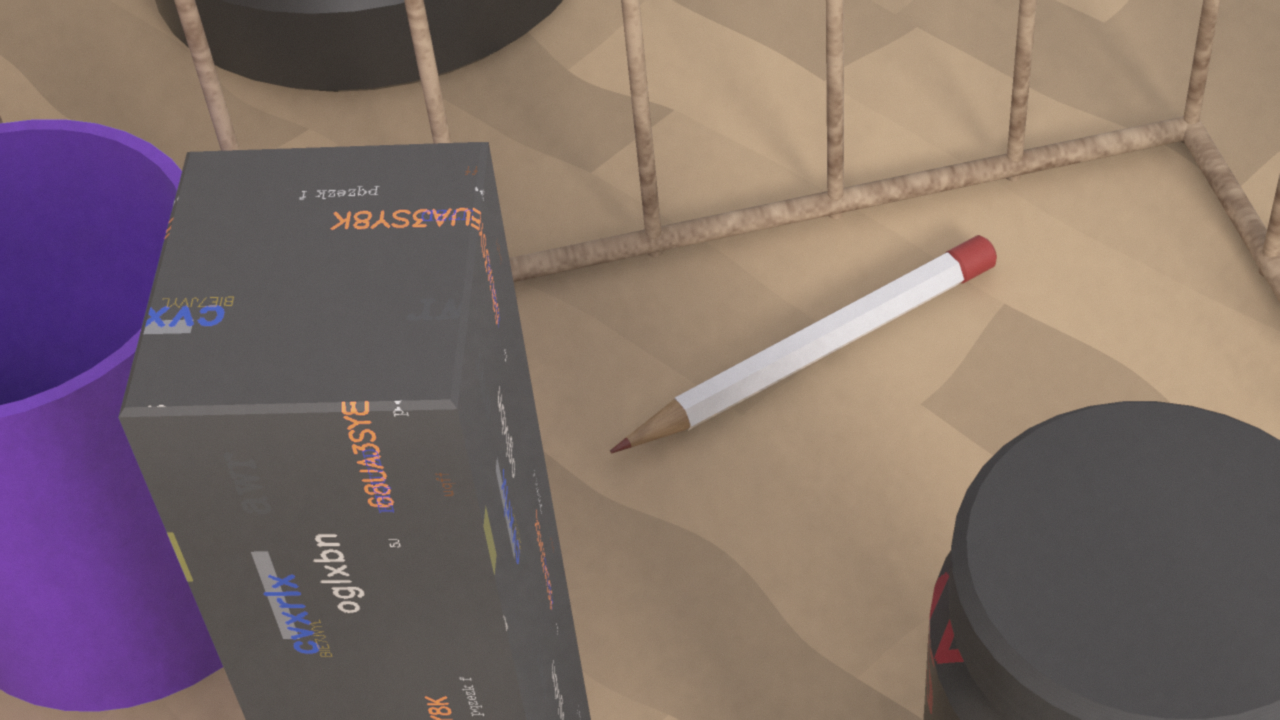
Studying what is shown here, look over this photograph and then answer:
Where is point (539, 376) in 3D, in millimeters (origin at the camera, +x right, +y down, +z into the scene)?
(-24, 4, 491)

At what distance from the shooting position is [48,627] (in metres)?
0.413

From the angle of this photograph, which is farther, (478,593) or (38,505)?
(38,505)

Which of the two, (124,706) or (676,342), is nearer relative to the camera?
(124,706)

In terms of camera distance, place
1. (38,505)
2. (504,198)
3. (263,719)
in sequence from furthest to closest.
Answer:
1. (504,198)
2. (38,505)
3. (263,719)

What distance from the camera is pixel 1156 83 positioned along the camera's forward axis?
0.543 meters

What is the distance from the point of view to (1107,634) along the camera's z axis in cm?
26.9

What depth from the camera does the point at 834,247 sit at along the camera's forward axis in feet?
1.679

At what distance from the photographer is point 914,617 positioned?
0.438 metres

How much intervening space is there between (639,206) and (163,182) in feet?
0.497

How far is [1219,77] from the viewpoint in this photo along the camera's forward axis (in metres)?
0.542

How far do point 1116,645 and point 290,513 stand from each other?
109 millimetres

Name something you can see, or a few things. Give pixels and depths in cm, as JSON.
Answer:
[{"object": "pencil", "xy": [816, 341], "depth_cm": 48.0}]

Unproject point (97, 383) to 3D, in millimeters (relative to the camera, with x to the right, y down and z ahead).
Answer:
(-98, 4, 370)

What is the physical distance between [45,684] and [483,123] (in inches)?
7.82

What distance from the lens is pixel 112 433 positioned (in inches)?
14.94

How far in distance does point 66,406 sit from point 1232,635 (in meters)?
0.210

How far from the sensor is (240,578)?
26.0 centimetres
